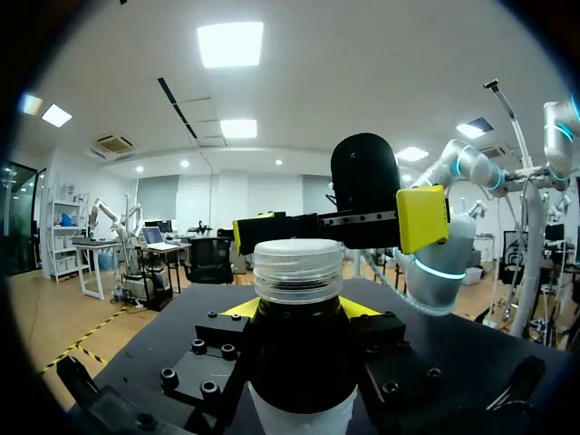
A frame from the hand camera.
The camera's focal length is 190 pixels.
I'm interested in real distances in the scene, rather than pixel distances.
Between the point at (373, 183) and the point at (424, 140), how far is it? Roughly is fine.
322cm

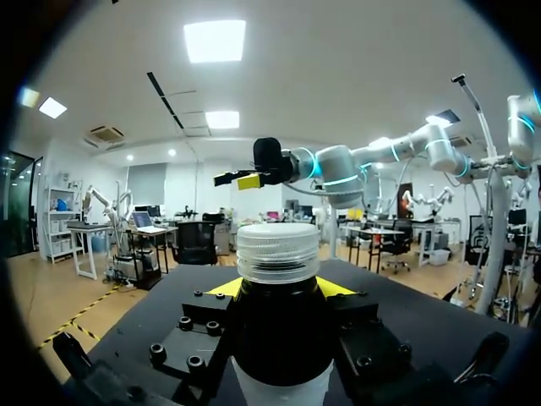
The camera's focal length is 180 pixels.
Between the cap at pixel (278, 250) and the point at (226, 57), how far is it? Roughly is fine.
170cm

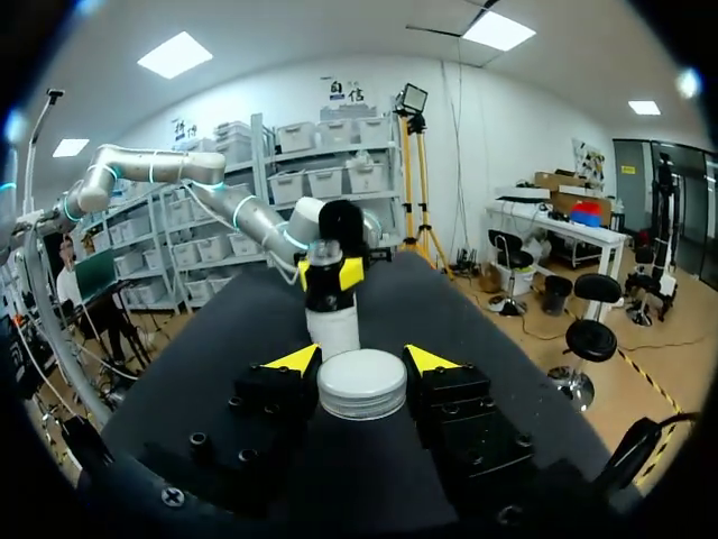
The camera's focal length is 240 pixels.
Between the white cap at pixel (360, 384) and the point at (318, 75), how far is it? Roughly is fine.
274cm

